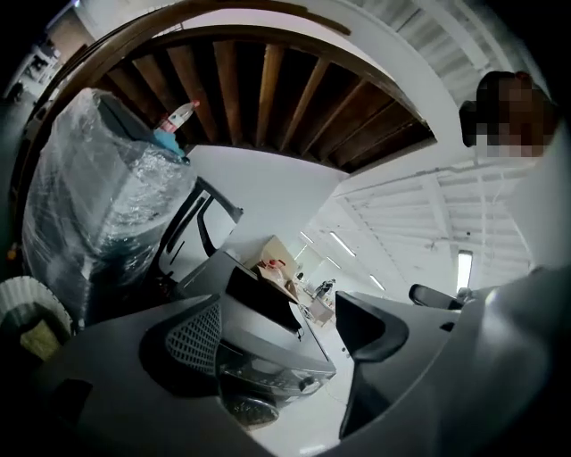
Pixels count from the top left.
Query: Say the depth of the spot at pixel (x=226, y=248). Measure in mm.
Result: 1502mm
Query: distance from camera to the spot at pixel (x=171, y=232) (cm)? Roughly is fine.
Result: 86cm
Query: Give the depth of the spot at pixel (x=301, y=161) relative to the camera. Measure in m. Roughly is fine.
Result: 1.62m
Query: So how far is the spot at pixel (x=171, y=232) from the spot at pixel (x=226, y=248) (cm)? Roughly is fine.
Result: 70cm
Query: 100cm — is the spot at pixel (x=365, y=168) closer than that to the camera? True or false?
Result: false
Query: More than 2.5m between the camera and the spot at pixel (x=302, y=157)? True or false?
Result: false
